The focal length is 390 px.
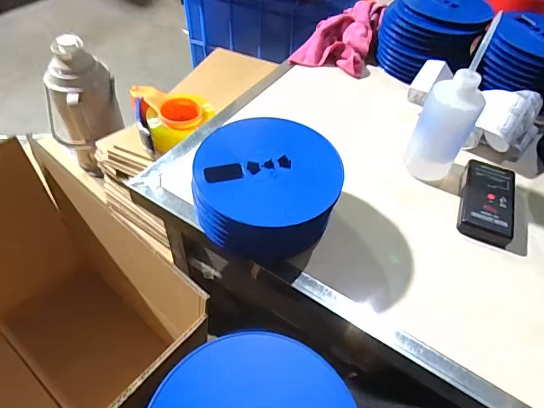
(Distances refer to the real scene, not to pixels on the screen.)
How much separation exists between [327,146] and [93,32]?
4.976 feet

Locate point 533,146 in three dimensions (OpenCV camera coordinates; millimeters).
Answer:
(455, -100, 672)

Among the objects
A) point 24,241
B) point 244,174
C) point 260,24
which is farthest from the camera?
point 260,24

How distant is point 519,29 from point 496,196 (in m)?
0.36

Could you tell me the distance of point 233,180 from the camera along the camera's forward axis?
0.45 meters

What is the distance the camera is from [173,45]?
5.467ft

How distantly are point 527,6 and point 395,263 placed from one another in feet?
2.53

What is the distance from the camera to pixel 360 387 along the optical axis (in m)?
0.56

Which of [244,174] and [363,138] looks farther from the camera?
[363,138]

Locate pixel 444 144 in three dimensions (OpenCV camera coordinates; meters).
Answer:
(0.243, -0.085, 0.549)

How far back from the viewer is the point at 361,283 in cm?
48.7

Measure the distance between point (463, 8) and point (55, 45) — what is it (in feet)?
2.94

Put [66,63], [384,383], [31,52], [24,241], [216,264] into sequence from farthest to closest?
[31,52] → [66,63] → [24,241] → [216,264] → [384,383]

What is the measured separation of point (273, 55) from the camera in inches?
50.44

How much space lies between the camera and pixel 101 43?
161.8 centimetres

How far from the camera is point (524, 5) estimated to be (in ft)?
2.86

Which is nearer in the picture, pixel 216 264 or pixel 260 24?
pixel 216 264

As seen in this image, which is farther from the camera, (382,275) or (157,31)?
(157,31)

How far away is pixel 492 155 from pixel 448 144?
172 millimetres

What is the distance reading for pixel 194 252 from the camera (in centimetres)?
65.5

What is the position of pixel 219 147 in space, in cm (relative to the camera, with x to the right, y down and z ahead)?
(-6.1, -6.7, 46.8)

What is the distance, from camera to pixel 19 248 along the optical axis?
77.6cm

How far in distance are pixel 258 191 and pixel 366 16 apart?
0.55m
